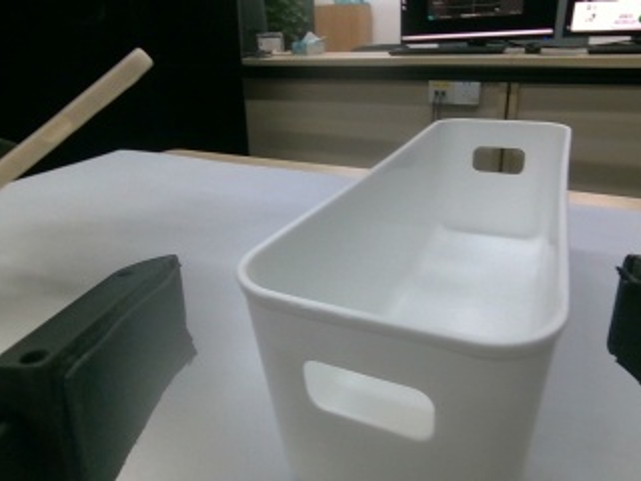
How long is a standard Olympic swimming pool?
A standard Olympic swimming pool is 50 metres long.
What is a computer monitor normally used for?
Displaying a computer's output
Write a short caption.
A gripper reaches around a white bin on a table.
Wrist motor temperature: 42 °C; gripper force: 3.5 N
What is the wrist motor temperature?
The wrist motor temperature is 42 °C.
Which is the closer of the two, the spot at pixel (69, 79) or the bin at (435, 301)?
the bin at (435, 301)
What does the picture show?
An empty white plastic bin with handle holes sits on a pale table between dark gripper fingers, with a light-coloured stick to the left and a desk with monitors behind.
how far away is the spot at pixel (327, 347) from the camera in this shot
about 12.5 centimeters
